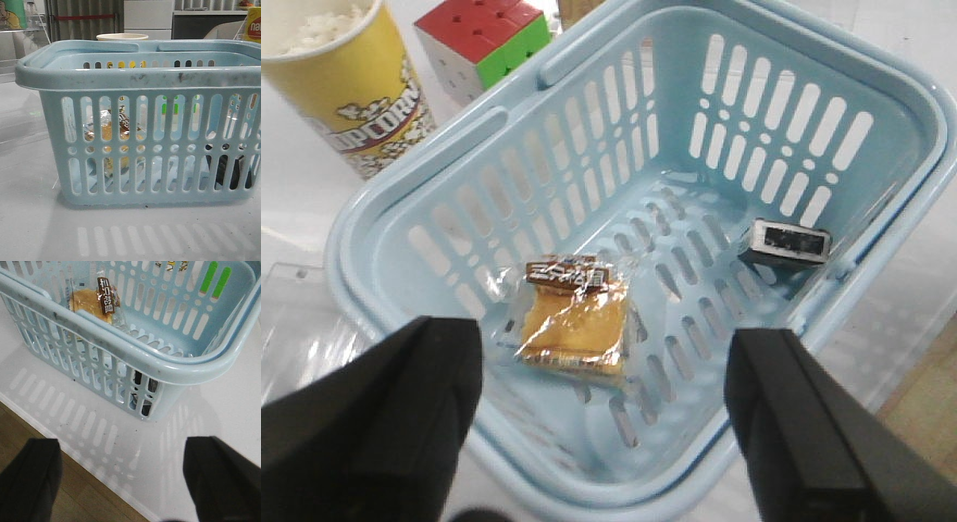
Guess how far the point at x=11, y=293 is from the lens. Answer: I'd say 25.3 cm.
Guess how far the point at x=115, y=405 is from the lens. Answer: I'd say 40.3 cm.
Guess how far the point at x=210, y=356 is from the lens. Answer: I'd say 22.7 cm.
Guess how far the point at x=173, y=322 is from the lens. Answer: I'd say 45.7 cm.
Guess how far the point at x=214, y=409 is from the lens. Answer: I'd say 41.8 cm.
Guess how far the point at x=145, y=333 is from the lens. Answer: I'd say 47.3 cm.
